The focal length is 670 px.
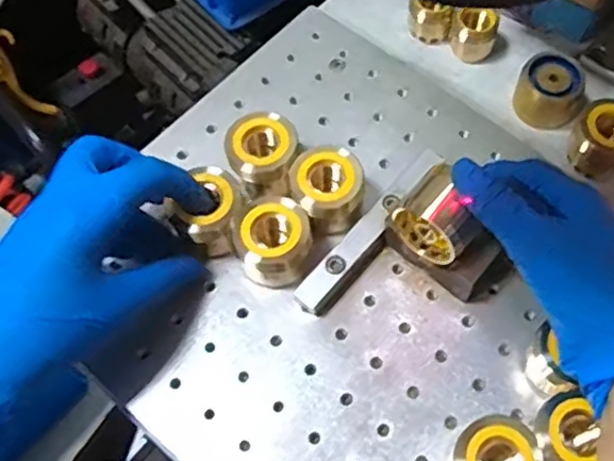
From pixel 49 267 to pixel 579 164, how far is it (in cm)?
30.5

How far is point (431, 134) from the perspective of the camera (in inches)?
16.59

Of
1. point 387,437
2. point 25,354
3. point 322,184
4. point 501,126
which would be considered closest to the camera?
point 25,354

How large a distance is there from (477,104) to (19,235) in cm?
28.3

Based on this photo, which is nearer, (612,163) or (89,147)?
(89,147)

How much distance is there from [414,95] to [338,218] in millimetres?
113

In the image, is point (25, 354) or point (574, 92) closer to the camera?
point (25, 354)

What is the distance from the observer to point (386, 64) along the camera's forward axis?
45.2cm

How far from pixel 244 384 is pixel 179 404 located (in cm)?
3.4

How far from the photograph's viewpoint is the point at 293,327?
1.227ft

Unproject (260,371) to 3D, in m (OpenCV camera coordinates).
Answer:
(-0.024, 0.075, 0.366)

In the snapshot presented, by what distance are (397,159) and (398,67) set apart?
76 mm

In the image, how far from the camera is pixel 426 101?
434mm

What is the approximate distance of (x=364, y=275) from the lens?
382 mm

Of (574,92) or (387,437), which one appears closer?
(387,437)

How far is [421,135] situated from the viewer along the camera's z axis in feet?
1.384

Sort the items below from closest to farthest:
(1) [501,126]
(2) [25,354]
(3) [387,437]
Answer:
(2) [25,354] → (3) [387,437] → (1) [501,126]

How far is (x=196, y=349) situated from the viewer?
37.2cm

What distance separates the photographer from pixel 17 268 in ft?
1.025

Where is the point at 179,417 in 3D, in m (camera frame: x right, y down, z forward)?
(-0.064, 0.096, 0.358)

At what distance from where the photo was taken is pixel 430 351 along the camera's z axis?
0.360 metres

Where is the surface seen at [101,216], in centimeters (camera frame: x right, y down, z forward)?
(-9.3, -0.7, 32.5)
